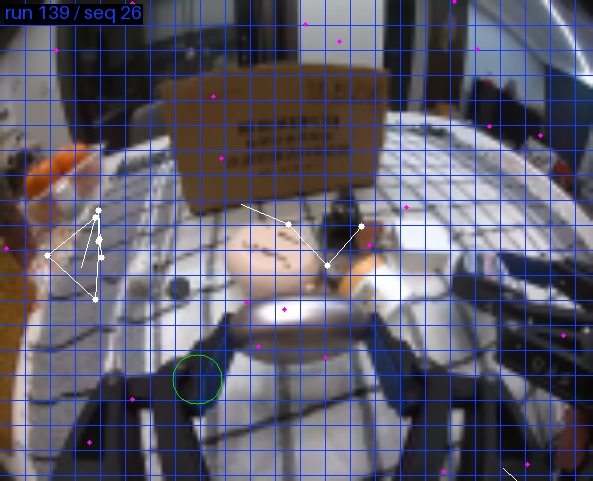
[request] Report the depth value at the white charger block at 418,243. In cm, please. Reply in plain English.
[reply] 18.9 cm.
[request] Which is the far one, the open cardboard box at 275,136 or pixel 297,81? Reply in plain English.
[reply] It would be the open cardboard box at 275,136.
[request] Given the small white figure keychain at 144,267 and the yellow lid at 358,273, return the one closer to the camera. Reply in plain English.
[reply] I'd say the yellow lid.
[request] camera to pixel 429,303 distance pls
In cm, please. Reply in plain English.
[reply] About 16.9 cm.
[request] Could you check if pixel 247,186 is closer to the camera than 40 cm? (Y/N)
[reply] Y.
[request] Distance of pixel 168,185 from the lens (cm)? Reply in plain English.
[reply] Approximately 33.1 cm.
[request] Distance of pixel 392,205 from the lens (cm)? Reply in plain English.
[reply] Close to 26.8 cm.
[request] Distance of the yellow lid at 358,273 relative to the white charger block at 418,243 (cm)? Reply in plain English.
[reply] I get 8.0 cm.
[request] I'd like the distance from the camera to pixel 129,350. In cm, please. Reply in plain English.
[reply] Somewhere near 13.9 cm.
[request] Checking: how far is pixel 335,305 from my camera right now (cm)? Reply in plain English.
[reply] Maybe 9.6 cm.
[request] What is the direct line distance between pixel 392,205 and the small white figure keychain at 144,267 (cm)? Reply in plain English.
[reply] Around 26.8 cm, point to point.
